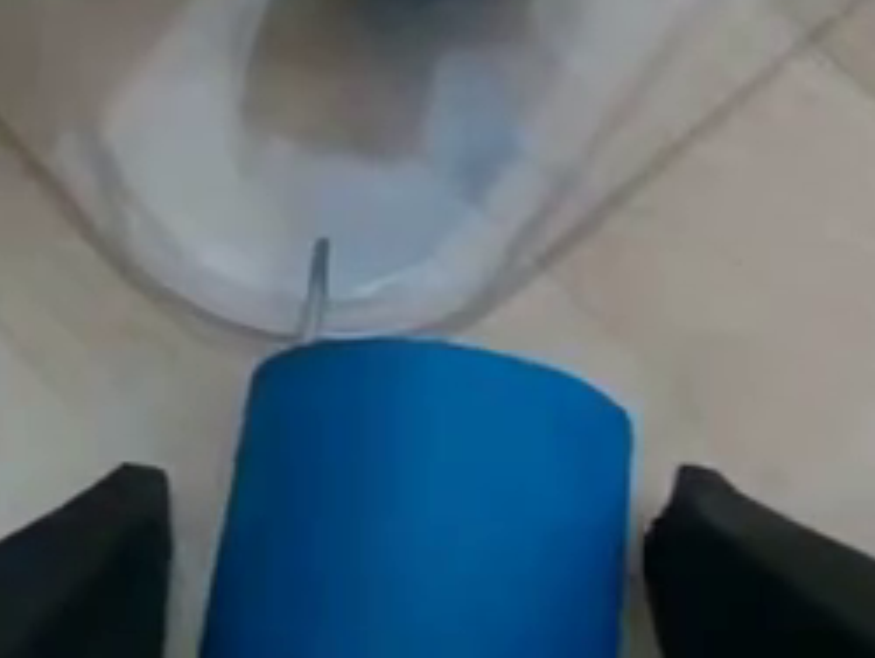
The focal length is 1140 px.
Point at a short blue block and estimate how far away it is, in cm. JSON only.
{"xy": [421, 565], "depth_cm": 9.0}
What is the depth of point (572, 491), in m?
0.097
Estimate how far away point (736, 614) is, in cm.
8.7
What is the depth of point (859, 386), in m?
0.119
